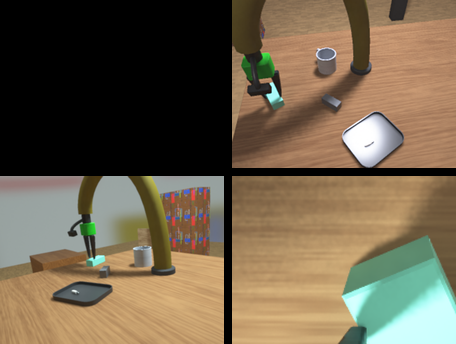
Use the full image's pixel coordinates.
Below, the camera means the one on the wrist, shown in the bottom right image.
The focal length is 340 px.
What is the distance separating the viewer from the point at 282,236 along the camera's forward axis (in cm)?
17.0

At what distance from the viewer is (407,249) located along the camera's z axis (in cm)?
15.4

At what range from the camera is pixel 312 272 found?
175 millimetres

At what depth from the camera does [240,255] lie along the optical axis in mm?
177

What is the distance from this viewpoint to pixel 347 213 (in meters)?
0.161

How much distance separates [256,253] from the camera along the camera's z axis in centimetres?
17.5

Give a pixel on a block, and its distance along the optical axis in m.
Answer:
(418,333), 0.144 m
